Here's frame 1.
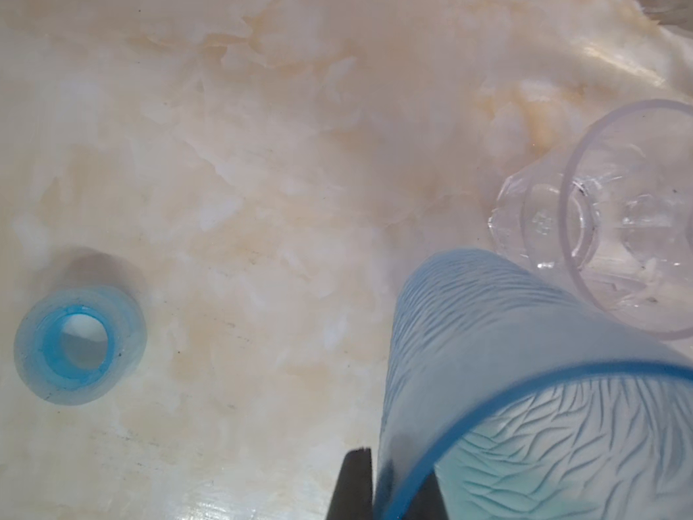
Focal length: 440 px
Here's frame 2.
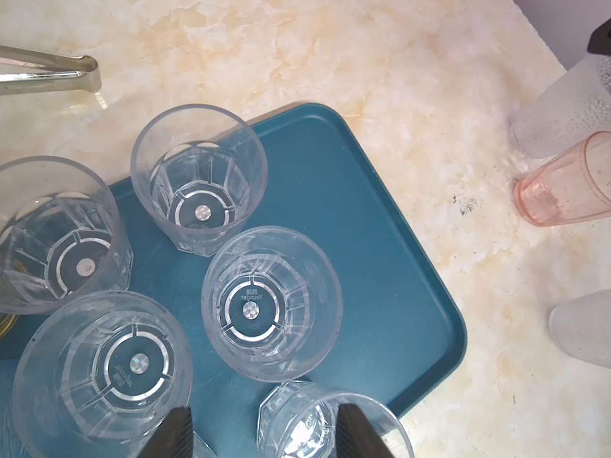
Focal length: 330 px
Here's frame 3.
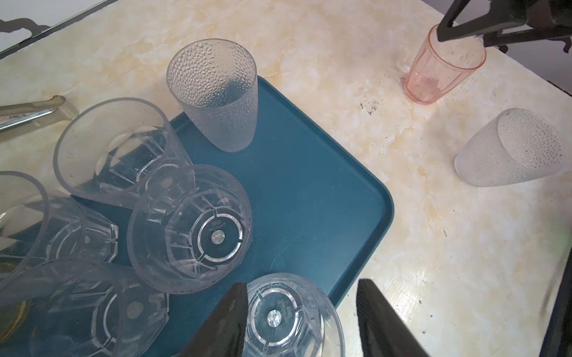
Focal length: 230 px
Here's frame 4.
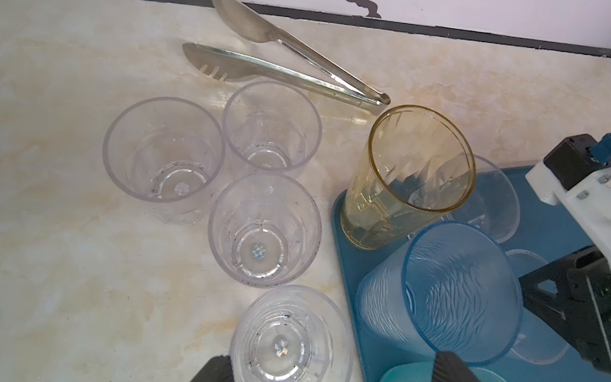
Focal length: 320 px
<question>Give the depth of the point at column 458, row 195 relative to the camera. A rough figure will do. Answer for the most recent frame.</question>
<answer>About 22 cm</answer>
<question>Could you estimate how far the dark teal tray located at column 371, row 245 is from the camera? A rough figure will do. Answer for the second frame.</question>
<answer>About 32 cm</answer>
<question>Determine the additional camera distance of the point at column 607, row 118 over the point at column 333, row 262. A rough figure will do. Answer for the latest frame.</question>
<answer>About 17 cm</answer>
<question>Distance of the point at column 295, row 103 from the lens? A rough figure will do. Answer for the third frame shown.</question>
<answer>About 31 cm</answer>
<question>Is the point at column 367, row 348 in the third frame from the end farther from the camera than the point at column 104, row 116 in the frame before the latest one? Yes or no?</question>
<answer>Yes</answer>
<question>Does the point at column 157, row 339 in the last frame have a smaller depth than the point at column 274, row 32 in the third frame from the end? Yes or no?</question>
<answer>Yes</answer>
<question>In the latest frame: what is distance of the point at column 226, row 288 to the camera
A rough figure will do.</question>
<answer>About 31 cm</answer>
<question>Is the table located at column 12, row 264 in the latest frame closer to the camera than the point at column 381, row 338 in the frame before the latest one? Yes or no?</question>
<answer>No</answer>
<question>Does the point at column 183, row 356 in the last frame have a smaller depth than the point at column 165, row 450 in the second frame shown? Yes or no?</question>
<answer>No</answer>
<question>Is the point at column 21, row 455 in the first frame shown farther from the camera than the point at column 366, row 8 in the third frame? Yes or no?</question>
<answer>No</answer>
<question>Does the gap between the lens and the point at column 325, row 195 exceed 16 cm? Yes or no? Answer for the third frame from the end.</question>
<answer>Yes</answer>
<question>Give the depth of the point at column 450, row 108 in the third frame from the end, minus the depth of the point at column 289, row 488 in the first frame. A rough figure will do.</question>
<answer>17 cm</answer>
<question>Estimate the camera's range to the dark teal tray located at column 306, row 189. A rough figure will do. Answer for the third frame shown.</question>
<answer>About 27 cm</answer>
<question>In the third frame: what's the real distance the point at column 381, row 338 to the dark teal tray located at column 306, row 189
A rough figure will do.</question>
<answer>About 20 cm</answer>
